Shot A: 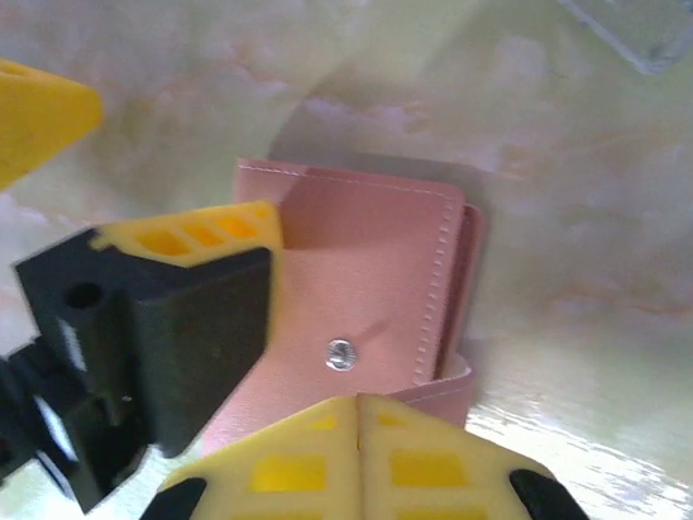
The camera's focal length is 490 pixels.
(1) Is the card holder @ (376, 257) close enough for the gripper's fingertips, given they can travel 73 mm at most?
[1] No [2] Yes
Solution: 2
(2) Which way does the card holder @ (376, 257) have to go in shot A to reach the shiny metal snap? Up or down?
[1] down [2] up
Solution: 1
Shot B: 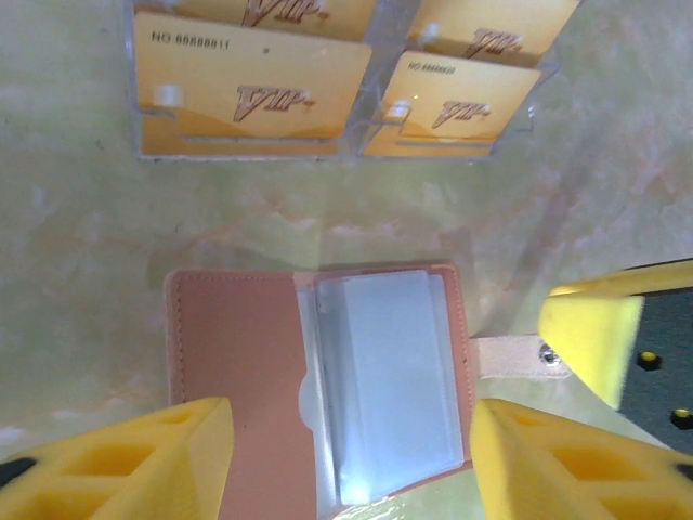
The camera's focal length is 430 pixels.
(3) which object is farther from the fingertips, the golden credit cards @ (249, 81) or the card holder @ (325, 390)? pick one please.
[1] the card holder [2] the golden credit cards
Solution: 2
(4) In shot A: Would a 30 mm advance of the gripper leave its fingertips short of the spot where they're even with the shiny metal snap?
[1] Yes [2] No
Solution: 1
